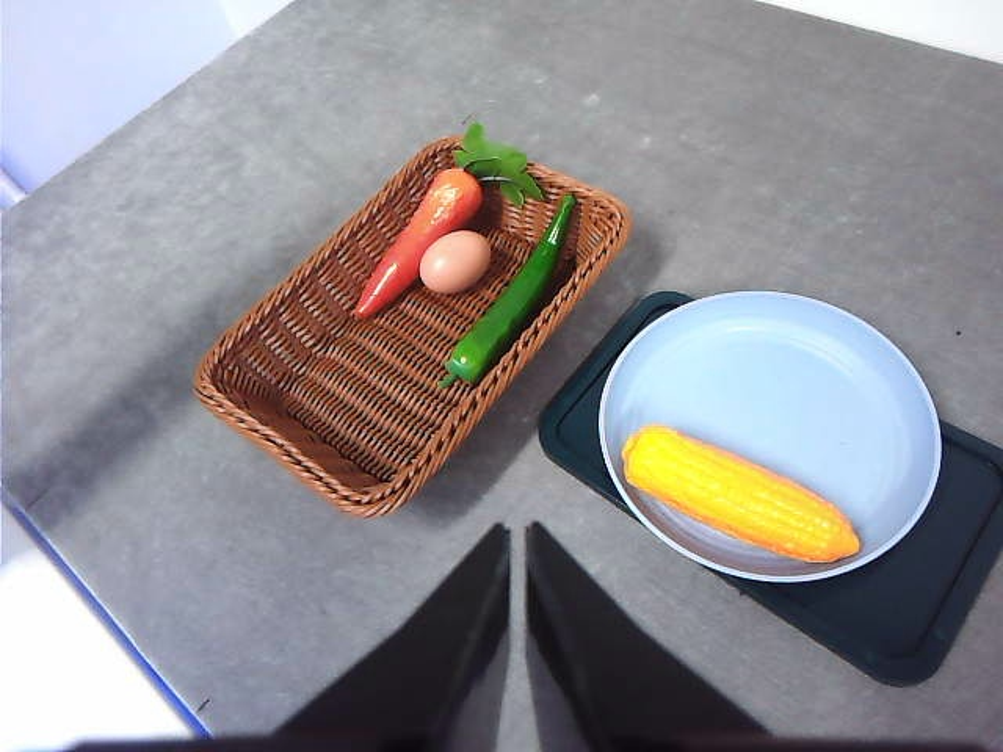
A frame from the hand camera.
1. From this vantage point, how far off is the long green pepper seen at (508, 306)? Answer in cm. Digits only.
51.0
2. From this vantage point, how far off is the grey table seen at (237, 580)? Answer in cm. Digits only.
47.0
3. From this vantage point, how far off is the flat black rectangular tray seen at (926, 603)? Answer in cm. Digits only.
39.4
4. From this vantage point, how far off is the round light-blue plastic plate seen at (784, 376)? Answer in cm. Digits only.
47.6
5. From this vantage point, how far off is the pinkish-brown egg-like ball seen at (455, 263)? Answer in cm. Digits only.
52.7
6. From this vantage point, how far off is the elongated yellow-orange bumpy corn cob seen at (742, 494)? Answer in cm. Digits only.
40.0
